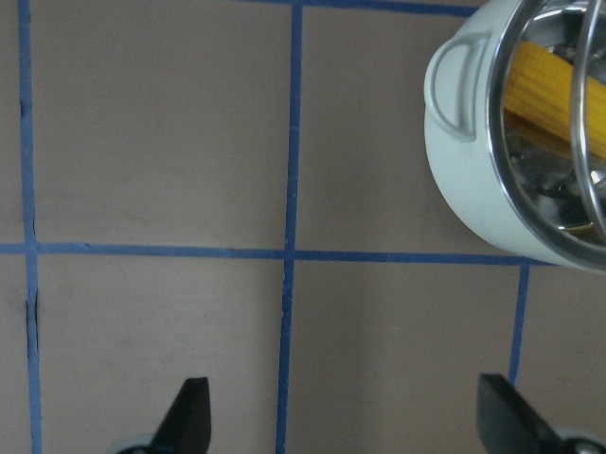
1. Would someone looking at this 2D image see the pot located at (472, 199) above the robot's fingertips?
Yes.
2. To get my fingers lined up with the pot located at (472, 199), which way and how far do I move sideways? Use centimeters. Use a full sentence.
Centering the tool tip on the pot located at (472, 199) calls for a sideways translation of 11.7 centimeters to the right.
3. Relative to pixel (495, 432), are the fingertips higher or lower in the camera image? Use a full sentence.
The fingertips are higher in the camera image.
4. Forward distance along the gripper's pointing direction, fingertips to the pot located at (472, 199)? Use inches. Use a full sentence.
Measured along the approach axis, the fingertips are short of the pot located at (472, 199) by 7.3 inches.
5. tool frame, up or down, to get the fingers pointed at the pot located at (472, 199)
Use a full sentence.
In the end effector's frame, pointing straight at the pot located at (472, 199) requires the gripper to move up.
